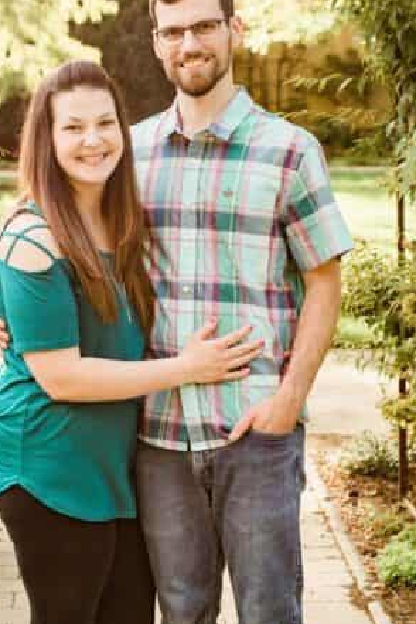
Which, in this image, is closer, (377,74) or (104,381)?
(104,381)

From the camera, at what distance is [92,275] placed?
3.22m

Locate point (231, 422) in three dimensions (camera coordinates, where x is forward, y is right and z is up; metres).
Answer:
(3.33, 0.05, -0.25)

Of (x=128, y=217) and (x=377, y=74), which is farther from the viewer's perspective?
(x=377, y=74)

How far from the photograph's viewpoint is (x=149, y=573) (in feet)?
11.7

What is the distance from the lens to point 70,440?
10.7 ft

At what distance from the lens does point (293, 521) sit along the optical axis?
3414 mm

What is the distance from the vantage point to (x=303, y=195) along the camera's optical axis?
335 cm

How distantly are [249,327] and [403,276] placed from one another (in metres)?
2.53

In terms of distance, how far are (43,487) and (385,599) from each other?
94.7 inches

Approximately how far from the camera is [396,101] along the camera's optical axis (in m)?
5.95

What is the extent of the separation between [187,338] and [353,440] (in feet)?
13.4

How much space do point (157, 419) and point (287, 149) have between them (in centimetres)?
71

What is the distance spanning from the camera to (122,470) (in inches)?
132

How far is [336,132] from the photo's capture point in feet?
67.7

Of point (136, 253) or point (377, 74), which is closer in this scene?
point (136, 253)

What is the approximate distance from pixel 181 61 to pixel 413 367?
2.70m

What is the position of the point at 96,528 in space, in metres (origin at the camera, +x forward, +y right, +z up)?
(3.32, -0.26, -0.50)

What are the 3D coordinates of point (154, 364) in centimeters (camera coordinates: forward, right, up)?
(321, -12, -12)

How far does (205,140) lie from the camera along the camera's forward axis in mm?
3387

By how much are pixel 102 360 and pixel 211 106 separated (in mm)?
666
